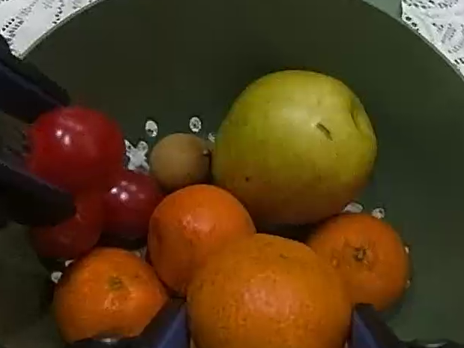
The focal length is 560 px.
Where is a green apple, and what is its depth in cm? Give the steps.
Location: (297, 146)
Edges: (241, 202), (351, 90)
Apparent size = √((351 - 241)² + (202 - 90)²) = 157 px
True size ≈ 6.1 cm
Depth = focal length × true size / apparent size = 560 × 6.1 / 157 = 21.8 cm
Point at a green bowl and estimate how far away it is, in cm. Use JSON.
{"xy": [168, 51], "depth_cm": 22.9}
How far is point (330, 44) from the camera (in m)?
0.225
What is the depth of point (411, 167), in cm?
23.3
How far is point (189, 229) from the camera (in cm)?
20.4
